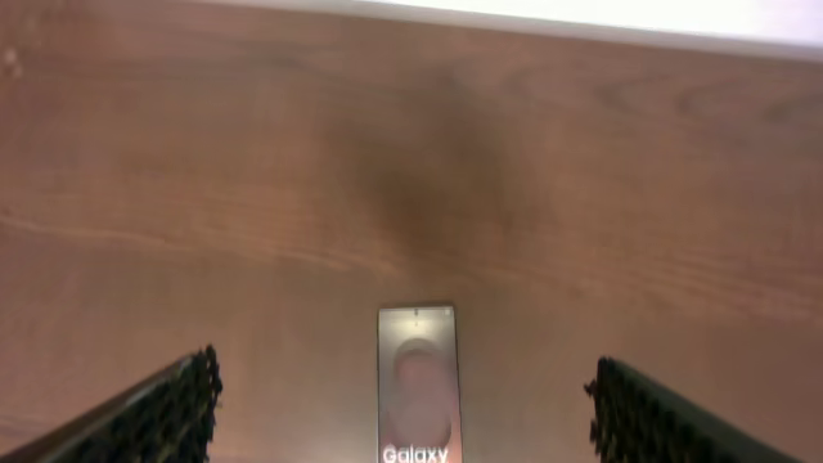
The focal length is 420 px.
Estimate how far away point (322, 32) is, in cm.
51.9
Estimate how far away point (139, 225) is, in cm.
44.1
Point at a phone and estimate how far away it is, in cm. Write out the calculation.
Location: (418, 385)
Endpoints: (378, 383), (458, 383)
Apparent span = 458 - 378 = 80 px
Physical span ≈ 7.5 cm
Distance = focal length * physical span / apparent span = 420 * 7.5 / 80 = 39.4 cm
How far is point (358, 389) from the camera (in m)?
0.40
